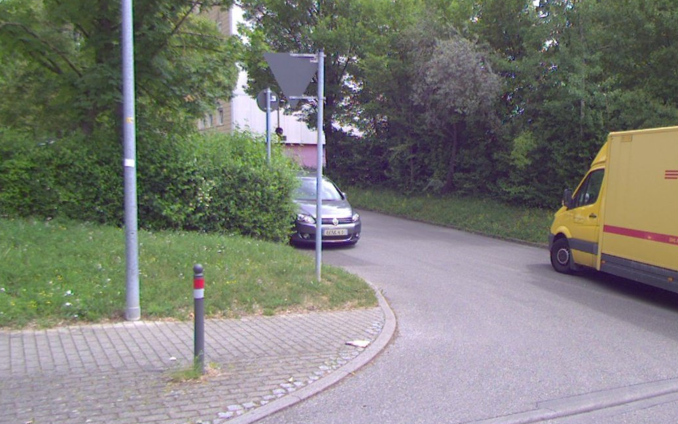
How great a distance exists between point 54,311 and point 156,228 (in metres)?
3.95

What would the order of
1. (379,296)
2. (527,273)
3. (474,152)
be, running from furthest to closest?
1. (474,152)
2. (527,273)
3. (379,296)

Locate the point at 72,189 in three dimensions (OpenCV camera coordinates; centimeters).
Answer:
(-418, -34, 1053)

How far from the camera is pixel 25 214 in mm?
9716

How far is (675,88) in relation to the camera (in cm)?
1674

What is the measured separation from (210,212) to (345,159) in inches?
681

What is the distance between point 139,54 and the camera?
993 cm

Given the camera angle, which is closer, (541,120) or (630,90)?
(630,90)

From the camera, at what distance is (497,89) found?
2035 cm

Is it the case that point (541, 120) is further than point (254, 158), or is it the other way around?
point (541, 120)

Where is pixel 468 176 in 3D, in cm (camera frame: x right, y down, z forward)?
(450, -117, 2189)

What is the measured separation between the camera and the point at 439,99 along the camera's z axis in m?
21.7

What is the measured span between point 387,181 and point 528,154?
8874 mm

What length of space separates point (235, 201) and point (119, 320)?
5016 millimetres

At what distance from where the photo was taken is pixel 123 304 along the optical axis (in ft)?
23.3

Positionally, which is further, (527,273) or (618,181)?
(527,273)

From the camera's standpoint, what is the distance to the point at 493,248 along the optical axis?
49.1ft

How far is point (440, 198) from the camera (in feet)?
71.7

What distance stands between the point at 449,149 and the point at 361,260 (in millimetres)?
10867

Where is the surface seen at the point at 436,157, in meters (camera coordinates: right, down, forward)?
(3.58, -1.90, 23.16)

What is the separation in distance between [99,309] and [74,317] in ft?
0.83

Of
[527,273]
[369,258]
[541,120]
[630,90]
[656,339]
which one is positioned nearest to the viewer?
[656,339]

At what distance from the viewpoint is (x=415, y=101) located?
78.5 feet
